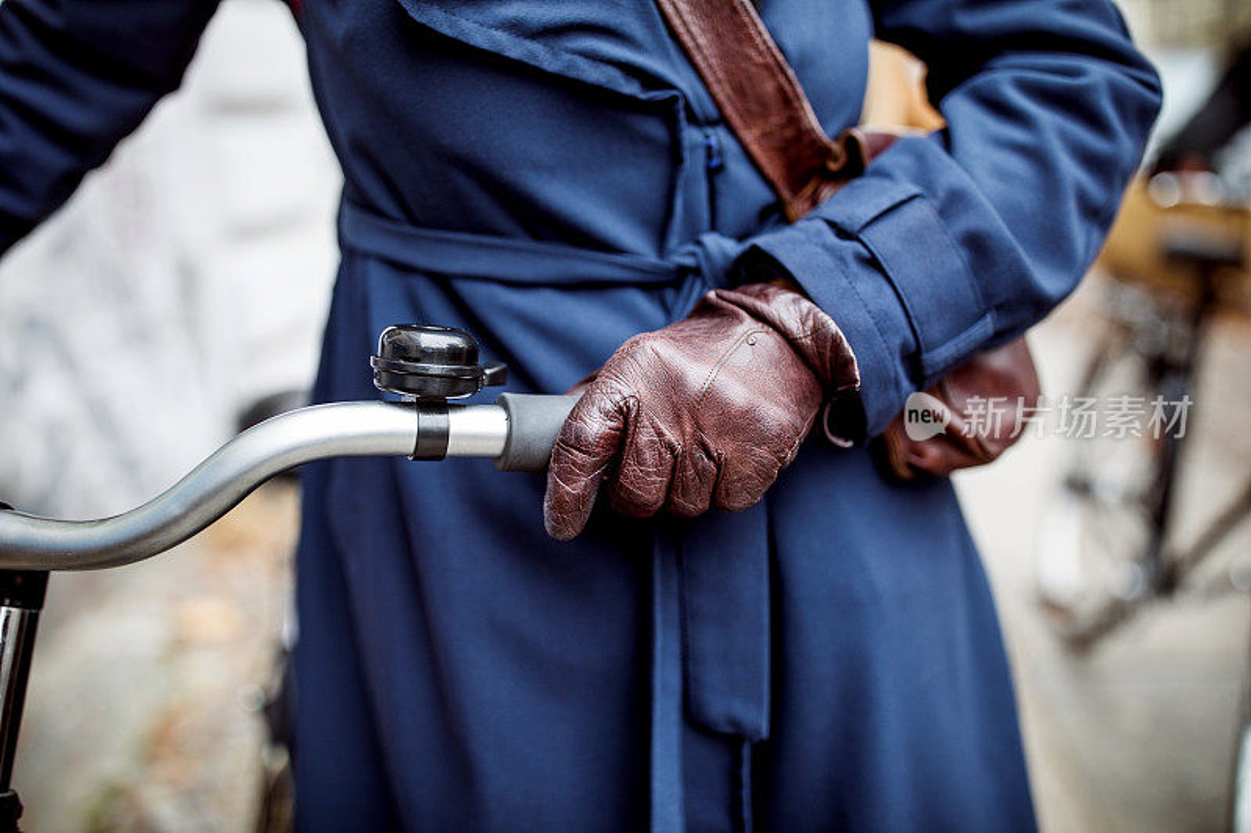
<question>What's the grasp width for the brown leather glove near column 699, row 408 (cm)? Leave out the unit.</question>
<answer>9.0</answer>
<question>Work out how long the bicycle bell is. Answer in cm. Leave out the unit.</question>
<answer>5.7</answer>
